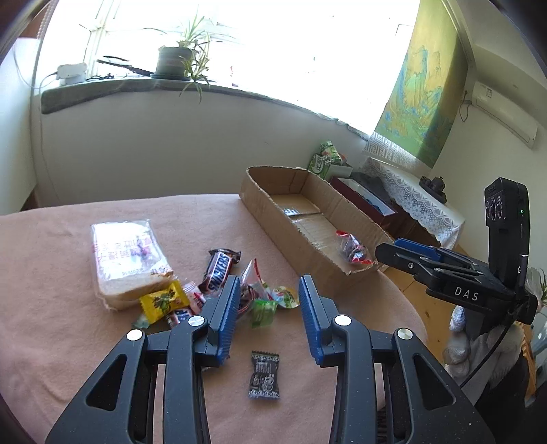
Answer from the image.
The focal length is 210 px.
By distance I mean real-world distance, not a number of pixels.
Query: What is the Euclidean distance between pixel (221, 318) and pixel (301, 350)? Round it.
Result: 16 centimeters
Query: Tell me the distance between the camera and pixel (286, 122). Round it.
Result: 77 centimeters
Query: Need the farther of pixel (148, 165) and pixel (341, 65) from the camera.
Result: pixel (341, 65)
Query: Is pixel (221, 318) nearer than 10 centimeters to the camera or not? (Y/N)
Result: Y
Query: Is pixel (301, 350) nearer the camera than pixel (387, 154) is? (Y/N)
Result: Y
Query: From the camera, how far is pixel (326, 226)? Round it.
Result: 40 centimeters
